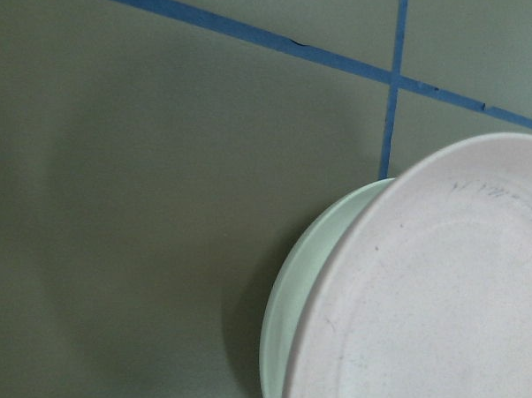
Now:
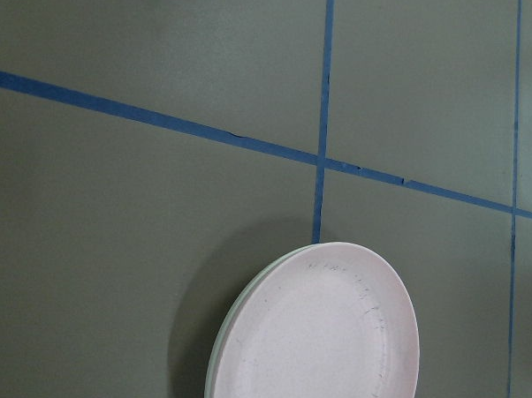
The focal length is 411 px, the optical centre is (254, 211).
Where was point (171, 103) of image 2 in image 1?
out of view
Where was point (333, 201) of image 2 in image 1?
[405, 129]
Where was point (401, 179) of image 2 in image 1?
[482, 105]
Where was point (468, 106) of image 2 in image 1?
out of view
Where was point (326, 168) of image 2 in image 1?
[400, 88]
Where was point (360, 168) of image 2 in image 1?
[437, 89]
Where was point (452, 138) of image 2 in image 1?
out of view
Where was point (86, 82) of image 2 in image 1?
out of view
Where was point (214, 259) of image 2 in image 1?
[270, 194]
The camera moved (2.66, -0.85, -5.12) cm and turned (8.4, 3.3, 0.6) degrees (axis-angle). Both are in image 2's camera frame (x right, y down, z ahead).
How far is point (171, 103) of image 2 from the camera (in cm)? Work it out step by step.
Same point in image 1: out of view, so can't triangulate
Depth: about 31.0 cm
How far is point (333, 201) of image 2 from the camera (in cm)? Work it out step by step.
Same point in image 1: (405, 129)
Lens distortion: small
Without the rotation = (405, 129) rotated by (-8.4, -3.3, -0.6) degrees = (376, 190)
Parallax in x = 376 - 333 = 43 px
Pixels from centre = 376 - 254 = 122 px
Depth = (focal length * move right - pixels from centre * move ahead) / parallax = (411 * 2.66 - 122 * (-5.12)) / 43 = (1093.26 - (-624.64)) / 43 = 1717.9 / 43 = 40.0 cm
